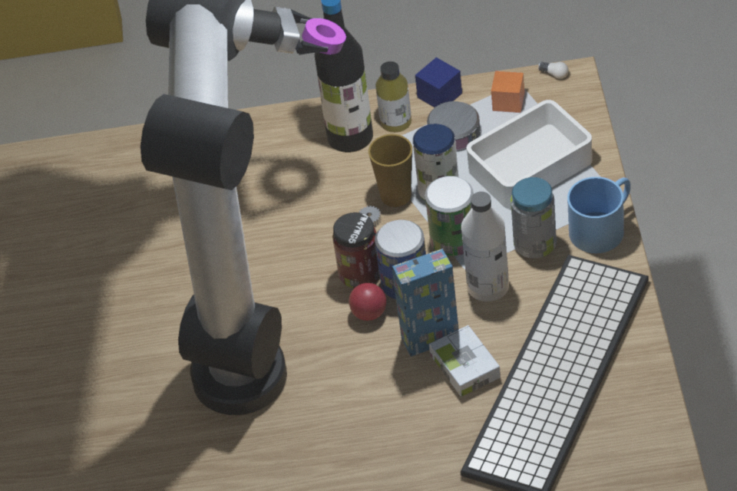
Seen from the camera, the bulb at (554, 69) lies at a depth of 12.4 feet.
In this image, the depth of the cube at (507, 91) is roughly 12.2 feet.
The direct distance between the cube at (507, 91) and the bulb at (554, 69) works out to 0.4 feet.
In this image, the depth of the jar at (355, 249) is roughly 11.4 feet.
Seen from the camera, the can at (447, 212) lies at a depth of 11.5 feet.
Checking point (690, 77) against point (437, 156), the one with less depth is point (437, 156).
